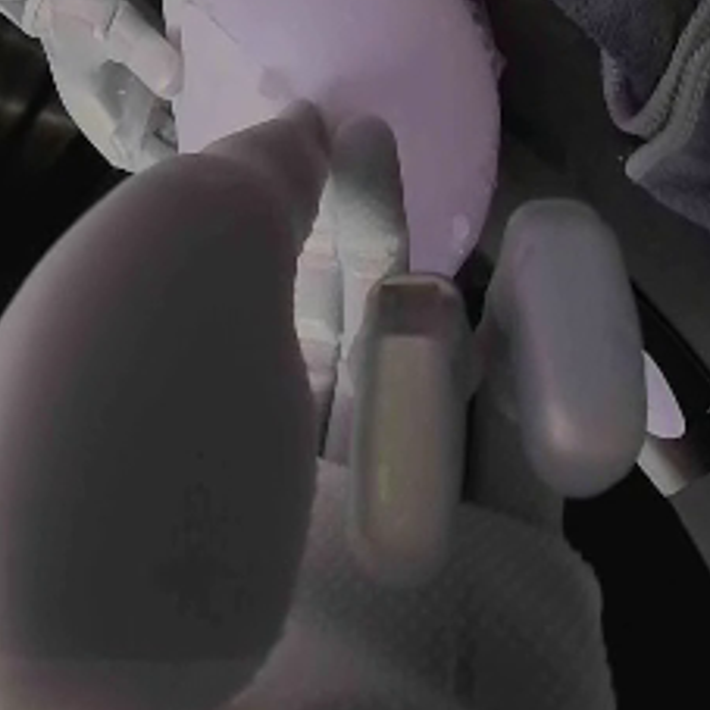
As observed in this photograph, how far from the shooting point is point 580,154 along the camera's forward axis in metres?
0.188

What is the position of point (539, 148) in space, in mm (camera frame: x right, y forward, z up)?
(104, 214, 83)

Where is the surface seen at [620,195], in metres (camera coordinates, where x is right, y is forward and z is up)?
(0.127, 0.179, 0.052)

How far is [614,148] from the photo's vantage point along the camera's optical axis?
6.51 inches

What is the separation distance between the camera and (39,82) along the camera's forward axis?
779mm

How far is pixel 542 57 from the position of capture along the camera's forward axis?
6.58 inches

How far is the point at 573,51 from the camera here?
0.149m

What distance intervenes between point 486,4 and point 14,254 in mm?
1384

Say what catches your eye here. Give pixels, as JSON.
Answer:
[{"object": "balloon", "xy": [370, 17]}]

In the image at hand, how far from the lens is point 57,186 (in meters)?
0.968

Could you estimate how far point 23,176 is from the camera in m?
0.887

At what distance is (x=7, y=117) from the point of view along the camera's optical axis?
30.34 inches
